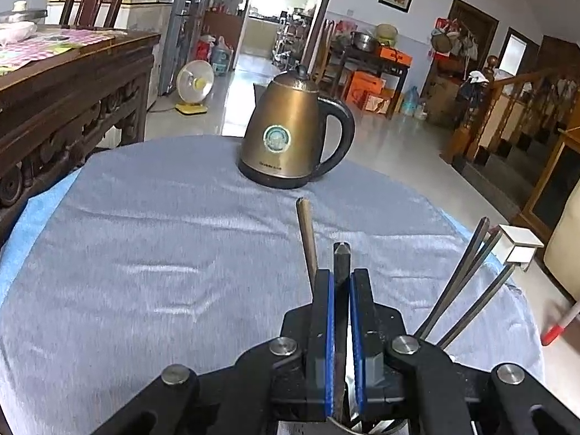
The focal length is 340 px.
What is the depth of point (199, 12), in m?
3.21
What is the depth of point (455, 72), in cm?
503.2
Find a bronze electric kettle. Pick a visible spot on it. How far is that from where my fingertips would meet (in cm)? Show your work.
Where the fingertips would meet: at (335, 280), depth ~ 13.1 cm
Bronze electric kettle: at (293, 131), depth ~ 62.6 cm
Ahead = object depth - fingertip depth = 62.6 - 13.1 = 49.5 cm
Right of the fingertips ~ -7.9 cm
Down from the fingertips ~ -14.6 cm
Total distance = sqrt(ahead**2 + right**2 + down**2) = sqrt(49.5**2 + (-7.9)**2 + (-14.6)**2) = 52.2 cm
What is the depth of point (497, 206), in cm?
267.6
